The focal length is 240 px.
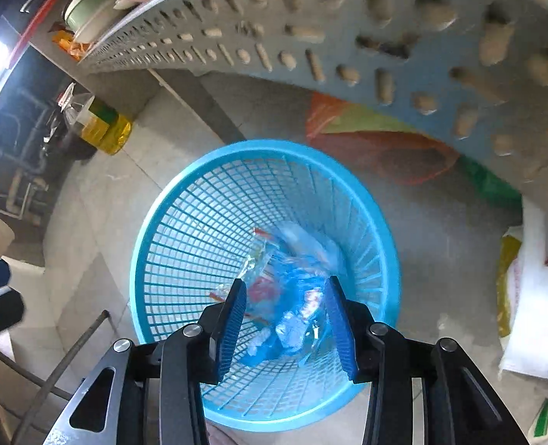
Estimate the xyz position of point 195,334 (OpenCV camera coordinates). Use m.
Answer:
(-0.027, 0.037, 0.071)

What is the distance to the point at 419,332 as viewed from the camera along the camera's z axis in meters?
0.301

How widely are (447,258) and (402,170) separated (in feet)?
0.564

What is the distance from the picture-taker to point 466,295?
0.283 m

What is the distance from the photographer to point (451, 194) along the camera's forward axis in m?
0.332

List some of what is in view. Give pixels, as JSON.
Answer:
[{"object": "blue wrapper", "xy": [291, 321]}, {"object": "clear red-printed wrapper", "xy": [259, 255]}, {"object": "white sack", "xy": [542, 298]}, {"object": "blue mesh waste basket", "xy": [172, 220]}]

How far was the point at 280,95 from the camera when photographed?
20.82 inches

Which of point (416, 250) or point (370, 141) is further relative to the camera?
point (370, 141)

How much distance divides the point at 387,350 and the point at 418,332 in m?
0.340

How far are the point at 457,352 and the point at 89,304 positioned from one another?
0.934 meters

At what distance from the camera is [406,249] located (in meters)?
0.342

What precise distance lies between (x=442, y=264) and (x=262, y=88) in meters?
0.577

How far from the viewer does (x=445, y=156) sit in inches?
13.56

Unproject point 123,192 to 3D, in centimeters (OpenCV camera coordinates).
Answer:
(-49.4, -9.9, 66.0)

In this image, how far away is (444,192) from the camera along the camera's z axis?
1.106 ft

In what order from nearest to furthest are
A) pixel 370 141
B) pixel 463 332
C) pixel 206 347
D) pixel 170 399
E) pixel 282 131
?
pixel 170 399 → pixel 206 347 → pixel 463 332 → pixel 370 141 → pixel 282 131

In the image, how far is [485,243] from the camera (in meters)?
0.286

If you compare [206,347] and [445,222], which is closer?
[206,347]
